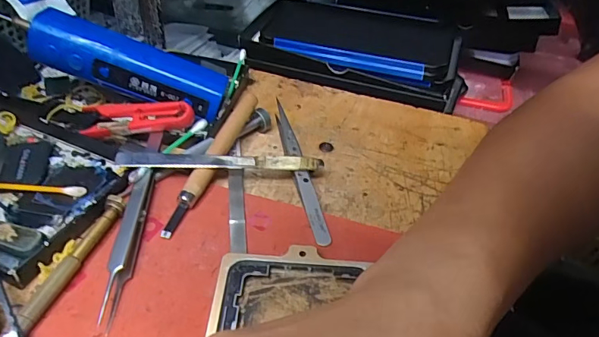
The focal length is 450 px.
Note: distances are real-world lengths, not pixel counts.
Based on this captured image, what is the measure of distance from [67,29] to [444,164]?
27.5cm

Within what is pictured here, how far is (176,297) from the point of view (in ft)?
0.736

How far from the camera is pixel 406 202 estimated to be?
293 millimetres

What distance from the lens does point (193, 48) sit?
581 mm

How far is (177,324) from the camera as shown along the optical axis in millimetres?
213

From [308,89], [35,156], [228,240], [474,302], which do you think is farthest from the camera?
[308,89]

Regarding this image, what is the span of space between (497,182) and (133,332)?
0.189m

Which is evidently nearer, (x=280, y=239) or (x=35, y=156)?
(x=280, y=239)

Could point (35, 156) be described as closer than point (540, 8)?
Yes

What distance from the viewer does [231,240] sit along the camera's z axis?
25.3 cm

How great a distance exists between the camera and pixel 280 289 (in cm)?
23.0

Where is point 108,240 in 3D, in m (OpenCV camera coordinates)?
(-0.104, 0.040, 0.244)

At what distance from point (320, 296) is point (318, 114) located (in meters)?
0.170

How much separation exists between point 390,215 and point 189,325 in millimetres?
139

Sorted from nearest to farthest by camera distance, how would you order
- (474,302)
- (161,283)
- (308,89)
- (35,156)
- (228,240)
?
1. (474,302)
2. (161,283)
3. (228,240)
4. (35,156)
5. (308,89)

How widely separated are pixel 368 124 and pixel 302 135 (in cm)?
5.6

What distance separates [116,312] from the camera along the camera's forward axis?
21.5cm

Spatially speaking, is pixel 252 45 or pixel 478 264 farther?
pixel 252 45

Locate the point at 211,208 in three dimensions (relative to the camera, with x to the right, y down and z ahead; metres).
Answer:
(-0.053, 0.024, 0.270)

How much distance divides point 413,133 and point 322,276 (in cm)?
16.2

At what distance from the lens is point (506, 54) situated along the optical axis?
45.7 cm

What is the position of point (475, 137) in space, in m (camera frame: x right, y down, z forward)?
(0.139, -0.025, 0.351)

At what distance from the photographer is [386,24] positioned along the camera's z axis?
444mm
